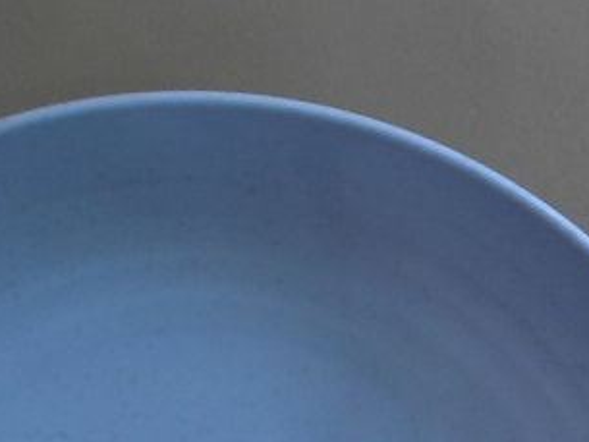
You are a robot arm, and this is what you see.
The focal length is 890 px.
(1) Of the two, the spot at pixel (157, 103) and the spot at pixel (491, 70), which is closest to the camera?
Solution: spot at pixel (157, 103)
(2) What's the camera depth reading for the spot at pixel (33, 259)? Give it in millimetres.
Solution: 182
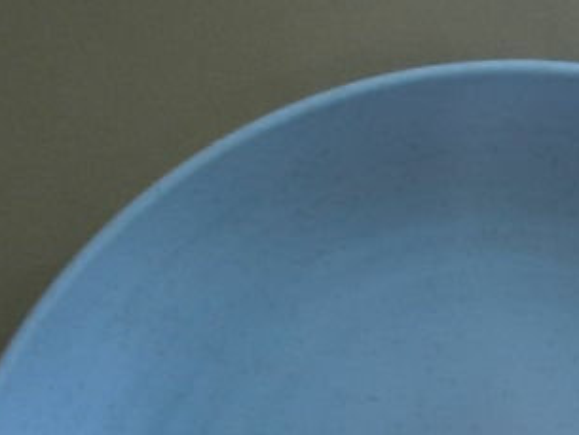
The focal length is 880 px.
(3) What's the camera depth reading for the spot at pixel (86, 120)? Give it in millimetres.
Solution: 205
